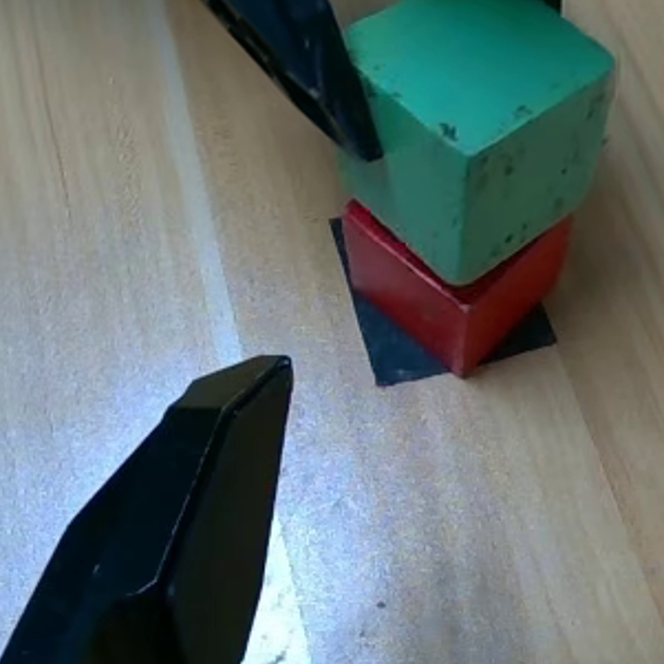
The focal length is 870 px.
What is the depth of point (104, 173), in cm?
25.0
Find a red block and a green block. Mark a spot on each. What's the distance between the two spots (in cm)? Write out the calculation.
Red block: at (459, 325), depth ~ 20.3 cm
Green block: at (488, 89), depth ~ 16.3 cm
Gap across the image ~ 4.4 cm
Depth gap = 20.3 - 16.3 = 4.0 cm
Straight-line distance = sqrt(gap across the image**2 + depth gap**2) = sqrt(4.4**2 + 4.0**2) = 5.9 cm
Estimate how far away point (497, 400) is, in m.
0.224
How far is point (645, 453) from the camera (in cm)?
21.7
